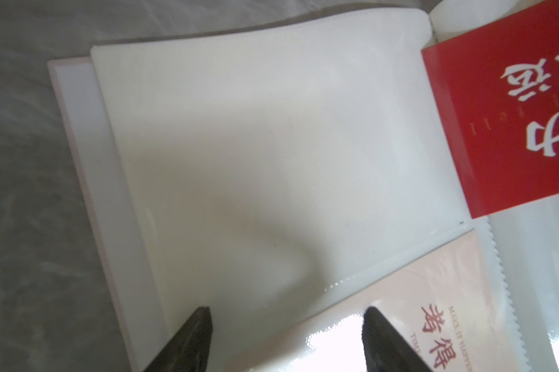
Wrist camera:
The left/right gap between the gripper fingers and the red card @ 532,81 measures 12.7 centimeters to the right.
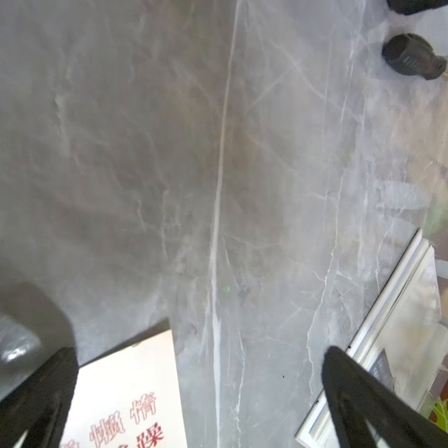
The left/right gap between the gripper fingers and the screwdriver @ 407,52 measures 13.4 centimeters to the right.
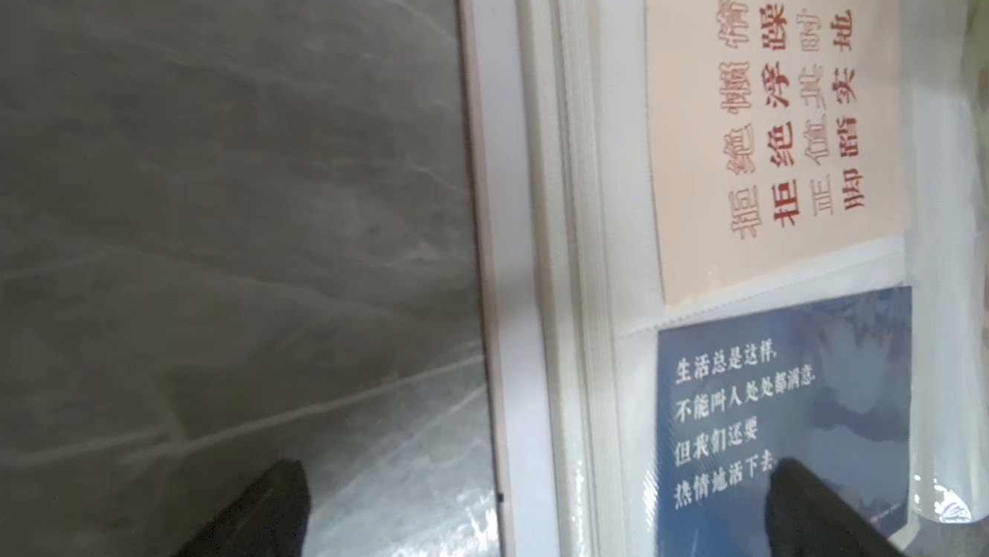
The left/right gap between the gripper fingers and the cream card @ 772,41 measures 7.6 centimeters to the right.
